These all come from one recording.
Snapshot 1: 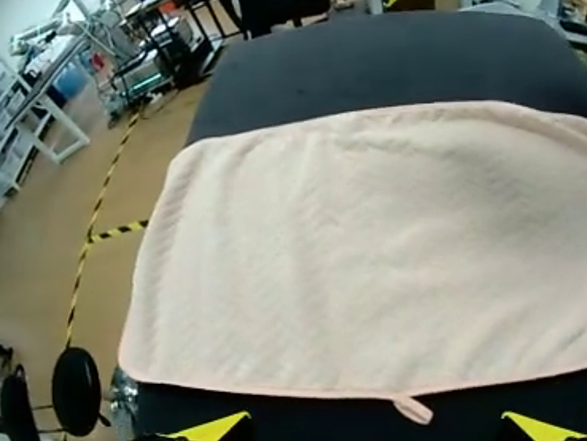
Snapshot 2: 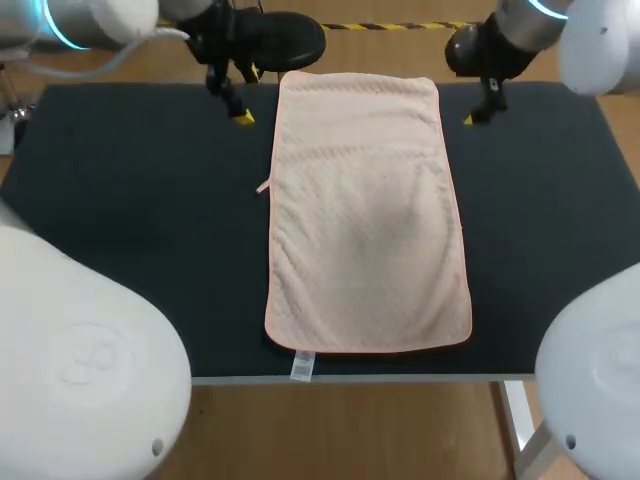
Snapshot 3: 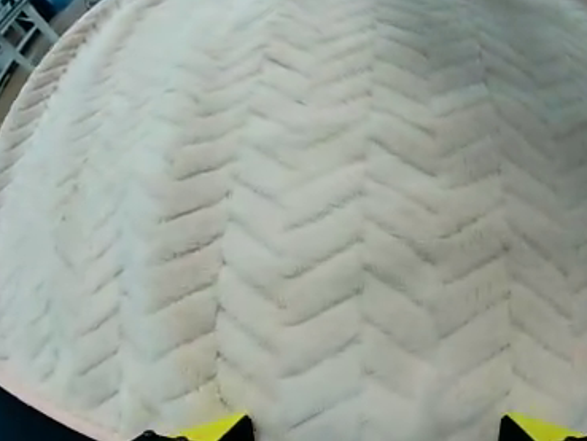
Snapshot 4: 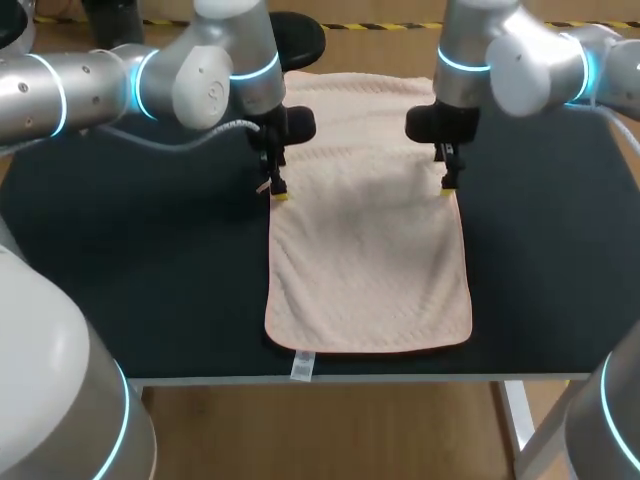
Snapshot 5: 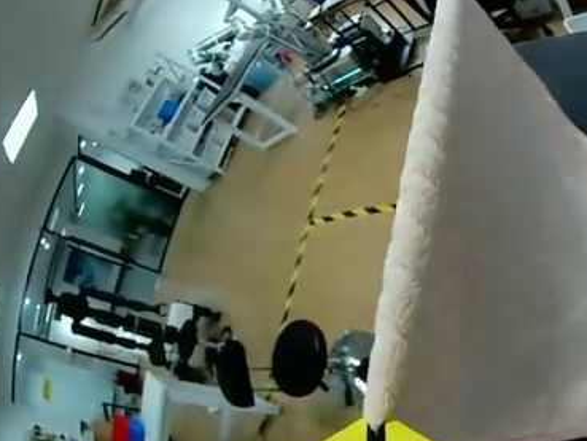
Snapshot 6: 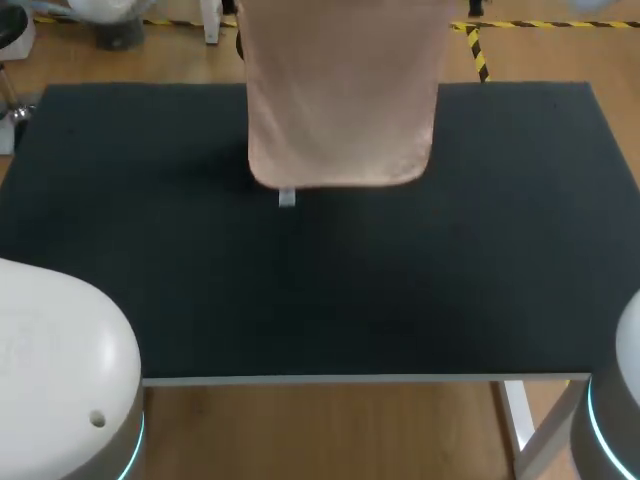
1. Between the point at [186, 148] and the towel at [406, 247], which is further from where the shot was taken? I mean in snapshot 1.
Between the point at [186, 148] and the towel at [406, 247], the one that lies farther from the camera is the point at [186, 148].
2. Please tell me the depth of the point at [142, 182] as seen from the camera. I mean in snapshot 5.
In camera coordinates, the point at [142, 182] has a depth of 4.296m.
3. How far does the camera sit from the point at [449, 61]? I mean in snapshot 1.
The distance from the camera to the point at [449, 61] is 0.441m.
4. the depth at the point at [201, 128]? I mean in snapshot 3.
The camera is separated from the point at [201, 128] by 0.141m.
